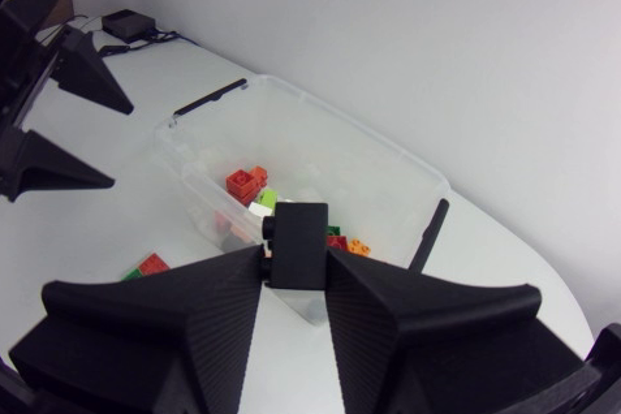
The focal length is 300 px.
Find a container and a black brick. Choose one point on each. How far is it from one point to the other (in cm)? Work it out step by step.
Container: pixel (322, 116), depth ≈ 35.8 cm
Black brick: pixel (298, 233), depth ≈ 10.0 cm
Offset across the image ≈ 9.6 cm
Depth offset = 35.8 − 10.0 = 25.8 cm
Distance = √(offset across the image² + depth offset²) = √(9.6² + 25.8²) = 27.5 cm
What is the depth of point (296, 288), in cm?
9.2
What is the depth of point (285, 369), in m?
0.296
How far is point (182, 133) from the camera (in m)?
0.311
